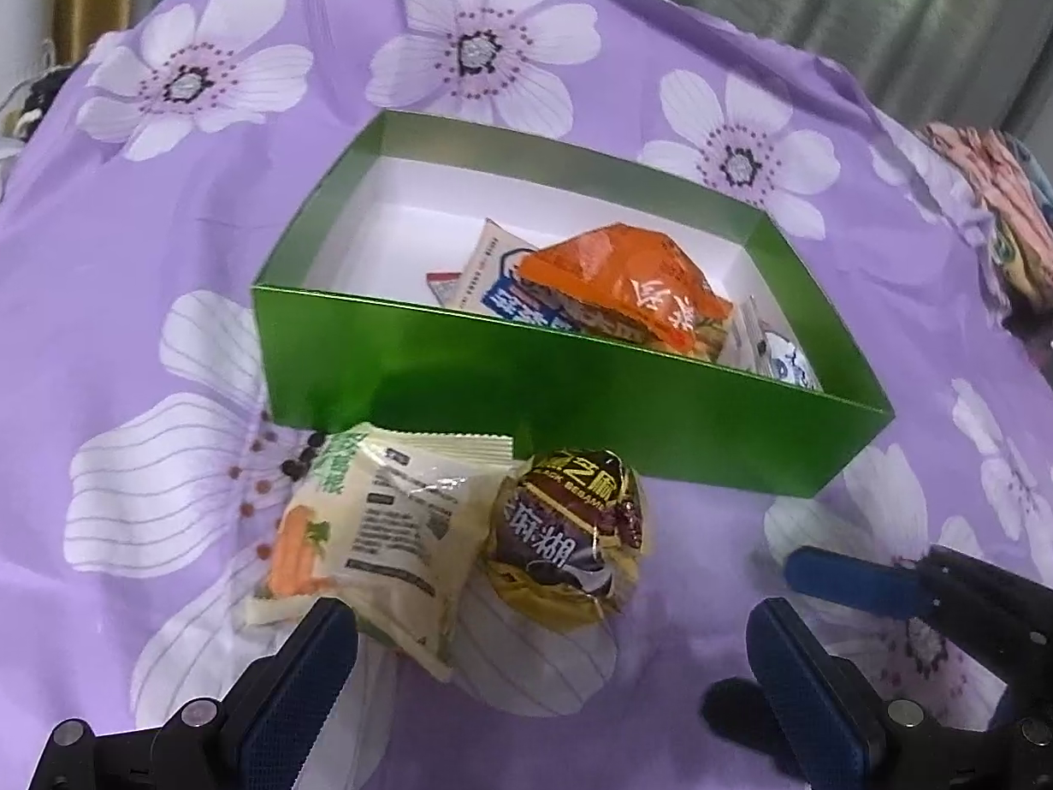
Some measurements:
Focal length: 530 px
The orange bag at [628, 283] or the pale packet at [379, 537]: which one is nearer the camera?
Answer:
pale packet
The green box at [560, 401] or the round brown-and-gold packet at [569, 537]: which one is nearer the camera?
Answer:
round brown-and-gold packet
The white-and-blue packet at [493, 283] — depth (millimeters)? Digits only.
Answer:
231
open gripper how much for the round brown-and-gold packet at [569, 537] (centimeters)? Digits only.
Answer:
5.0
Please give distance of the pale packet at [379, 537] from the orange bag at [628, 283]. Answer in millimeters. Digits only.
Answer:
140
